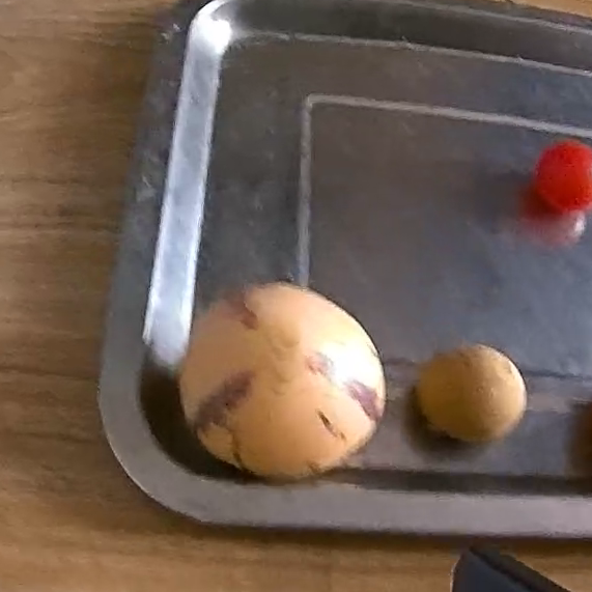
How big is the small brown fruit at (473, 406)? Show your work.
Real size ≈ 2.6 cm
Endpoints: (456, 348), (484, 444)
Size in the image = √((484 - 456)² + (444 - 348)²) = 100 px
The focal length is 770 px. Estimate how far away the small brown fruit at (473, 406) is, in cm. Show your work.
Distance = focal length · real size / size in the image = 770 · 2.6 / 100 = 20.0 cm
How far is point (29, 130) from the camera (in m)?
0.253
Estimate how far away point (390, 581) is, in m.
0.191
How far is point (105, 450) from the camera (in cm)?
20.6
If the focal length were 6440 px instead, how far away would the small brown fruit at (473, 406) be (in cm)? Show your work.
Distance = focal length · real size / size in the image = 6440 · 2.6 / 100 = 167.4 cm
